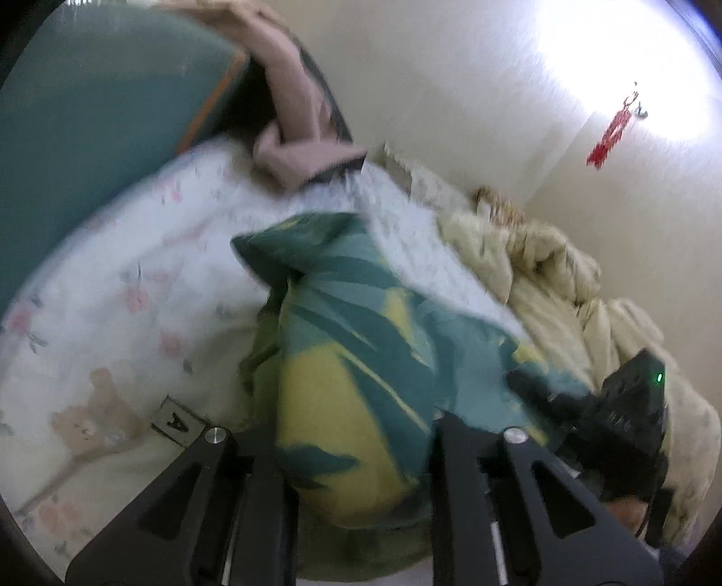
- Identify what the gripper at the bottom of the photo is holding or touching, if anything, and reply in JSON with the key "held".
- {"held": "leaf-print fabric"}
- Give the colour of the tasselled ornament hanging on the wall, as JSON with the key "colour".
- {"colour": "red"}
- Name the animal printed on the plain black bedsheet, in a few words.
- A bear, but the sheet is white and floral.
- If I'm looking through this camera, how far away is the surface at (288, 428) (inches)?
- 2.6 inches
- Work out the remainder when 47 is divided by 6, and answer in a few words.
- The remainder is 5.
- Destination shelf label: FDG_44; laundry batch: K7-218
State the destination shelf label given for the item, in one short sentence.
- The destination shelf label is FDG_44.
